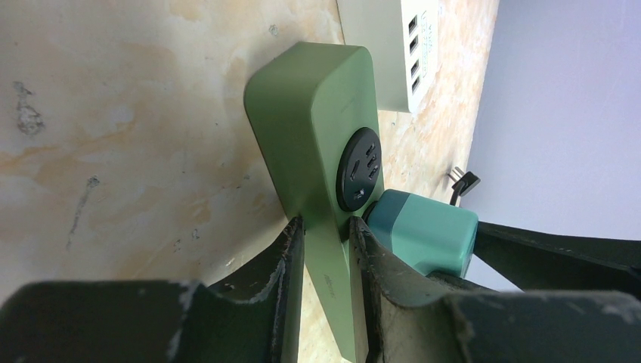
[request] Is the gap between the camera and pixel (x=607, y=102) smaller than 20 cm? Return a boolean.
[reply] False
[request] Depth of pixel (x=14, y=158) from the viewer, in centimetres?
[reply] Roughly 6.7 cm.
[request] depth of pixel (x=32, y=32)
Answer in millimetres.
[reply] Roughly 65 mm.
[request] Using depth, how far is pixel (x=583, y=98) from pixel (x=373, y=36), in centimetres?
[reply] Roughly 56.9 cm.
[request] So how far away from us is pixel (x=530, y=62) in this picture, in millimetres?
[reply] Roughly 561 mm.
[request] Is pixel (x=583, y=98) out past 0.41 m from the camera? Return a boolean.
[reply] True
